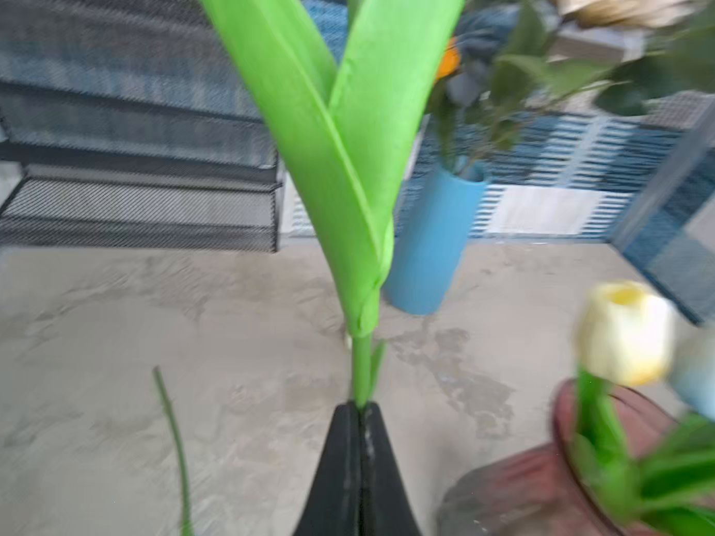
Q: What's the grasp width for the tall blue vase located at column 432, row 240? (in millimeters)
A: 81 mm.
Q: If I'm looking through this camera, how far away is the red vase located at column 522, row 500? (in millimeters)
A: 242 mm.
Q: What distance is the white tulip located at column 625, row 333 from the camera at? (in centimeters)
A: 14 cm.
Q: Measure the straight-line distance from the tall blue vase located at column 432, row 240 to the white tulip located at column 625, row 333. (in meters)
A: 0.31 m.
